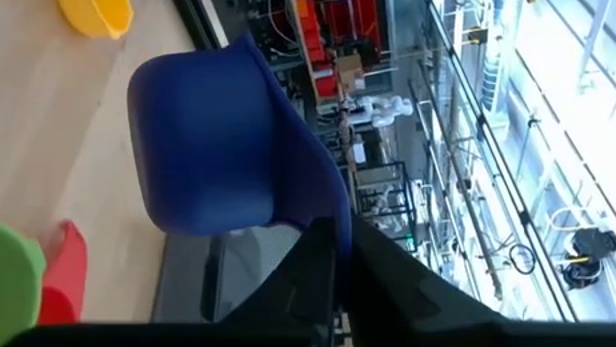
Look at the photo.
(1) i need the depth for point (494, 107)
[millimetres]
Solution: 4763
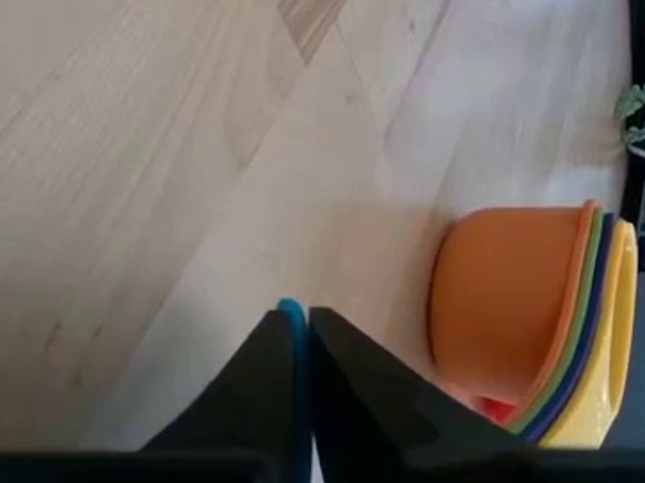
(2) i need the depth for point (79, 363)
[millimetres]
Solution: 82
